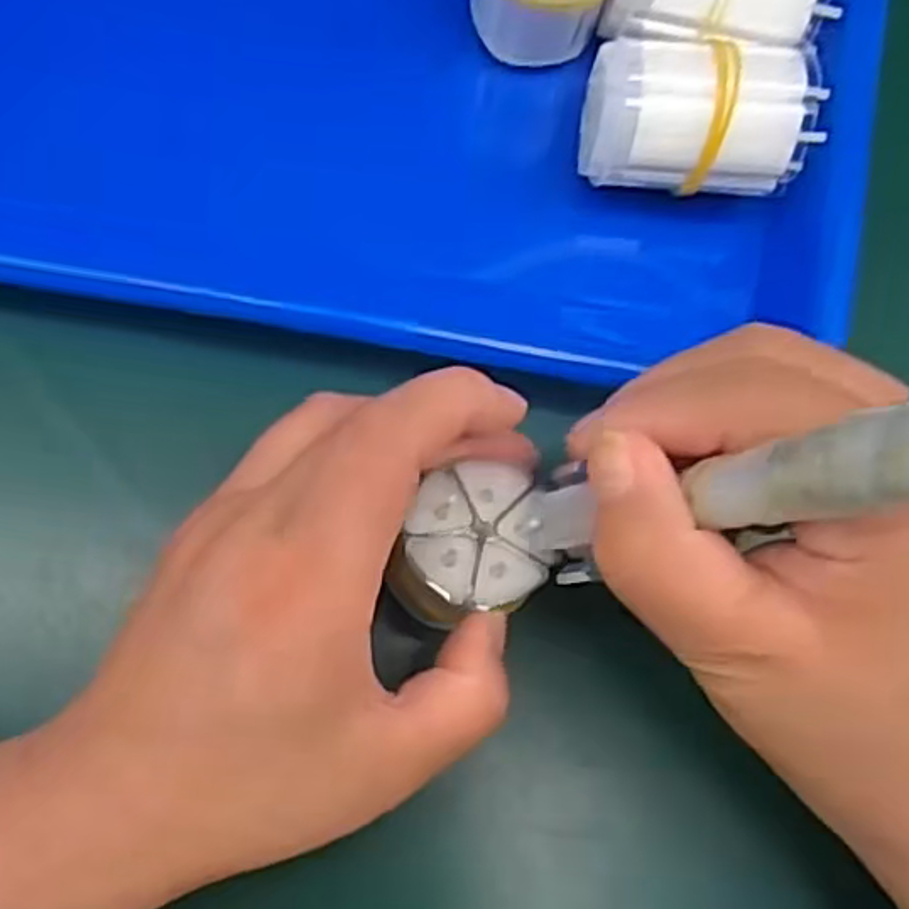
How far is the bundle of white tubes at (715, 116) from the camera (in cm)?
28.6
